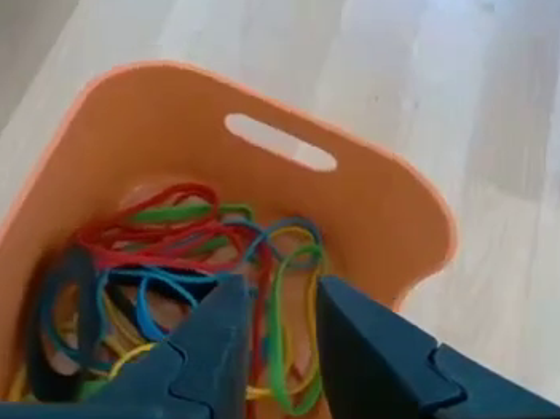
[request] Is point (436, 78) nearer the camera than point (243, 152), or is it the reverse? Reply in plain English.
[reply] It's point (243, 152).
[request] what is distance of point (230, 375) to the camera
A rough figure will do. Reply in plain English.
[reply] 7 centimeters from the camera.
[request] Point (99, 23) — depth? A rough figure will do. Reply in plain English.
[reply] Its depth is about 27 centimeters.
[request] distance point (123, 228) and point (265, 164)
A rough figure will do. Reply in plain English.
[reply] They're about 7 centimeters apart.
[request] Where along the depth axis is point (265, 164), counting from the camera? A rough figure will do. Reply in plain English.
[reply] Approximately 22 centimeters.
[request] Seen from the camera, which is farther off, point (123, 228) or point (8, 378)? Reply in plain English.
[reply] Point (123, 228) sits farther back.
